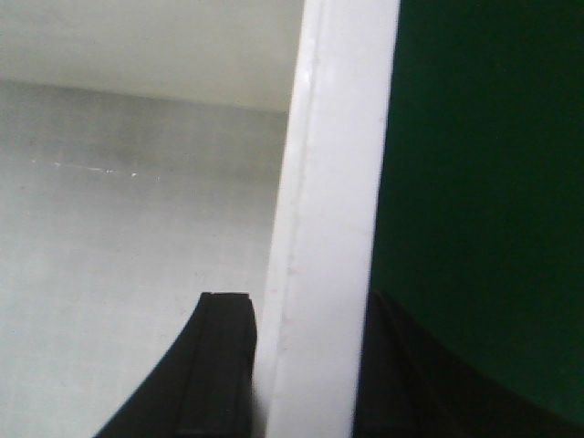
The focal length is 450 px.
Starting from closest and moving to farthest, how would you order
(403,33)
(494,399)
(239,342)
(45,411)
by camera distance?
(494,399) < (239,342) < (45,411) < (403,33)

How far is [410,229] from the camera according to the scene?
339 millimetres

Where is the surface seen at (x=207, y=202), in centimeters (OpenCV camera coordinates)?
(-5.6, -0.2, 29.8)

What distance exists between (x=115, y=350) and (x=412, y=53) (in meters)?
0.306

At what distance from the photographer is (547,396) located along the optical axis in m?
0.297

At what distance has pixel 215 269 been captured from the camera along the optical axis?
0.984 feet

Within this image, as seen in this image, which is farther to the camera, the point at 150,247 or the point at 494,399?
the point at 150,247

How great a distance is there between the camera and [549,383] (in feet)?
0.968

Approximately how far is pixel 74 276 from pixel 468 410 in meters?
0.287

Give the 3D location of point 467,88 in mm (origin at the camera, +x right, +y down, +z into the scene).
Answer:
(135, -91, 353)

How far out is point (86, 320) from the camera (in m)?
0.295

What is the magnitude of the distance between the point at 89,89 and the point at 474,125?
0.281 m

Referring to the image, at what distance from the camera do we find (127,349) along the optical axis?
29.2 cm

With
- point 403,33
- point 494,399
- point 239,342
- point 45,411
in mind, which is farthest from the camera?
point 403,33

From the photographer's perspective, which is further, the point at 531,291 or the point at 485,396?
the point at 531,291

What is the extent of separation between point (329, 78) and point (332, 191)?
24mm

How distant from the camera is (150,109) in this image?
1.012ft

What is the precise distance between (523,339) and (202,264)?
0.706 feet

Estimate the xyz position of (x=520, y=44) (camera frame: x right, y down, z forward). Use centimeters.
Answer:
(18.1, -12.8, 36.2)

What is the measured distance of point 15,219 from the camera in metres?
0.313

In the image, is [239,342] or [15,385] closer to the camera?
[239,342]

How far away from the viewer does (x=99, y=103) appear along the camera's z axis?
31.8 centimetres

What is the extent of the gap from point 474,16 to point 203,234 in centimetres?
27.6
